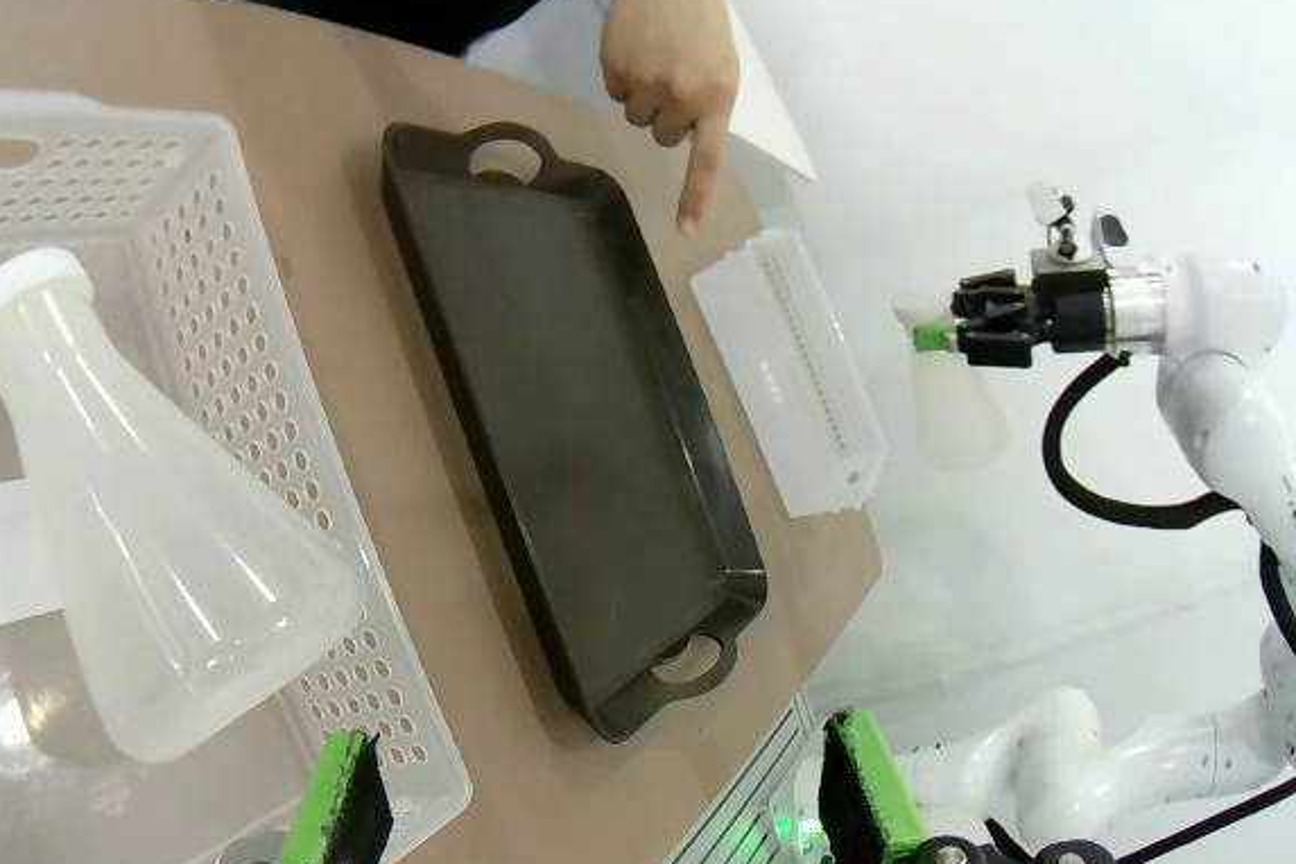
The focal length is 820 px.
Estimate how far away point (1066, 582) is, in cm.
149.2
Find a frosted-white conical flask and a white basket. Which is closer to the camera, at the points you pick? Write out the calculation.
Frosted-white conical flask: pixel (202, 593), depth ≈ 23.3 cm
White basket: pixel (765, 306), depth ≈ 74.9 cm
Depths: 23.3 < 74.9
Closer to the camera: frosted-white conical flask
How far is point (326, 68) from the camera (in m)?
0.445
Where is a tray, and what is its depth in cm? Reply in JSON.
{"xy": [580, 401], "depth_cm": 55.9}
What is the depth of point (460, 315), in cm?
48.0
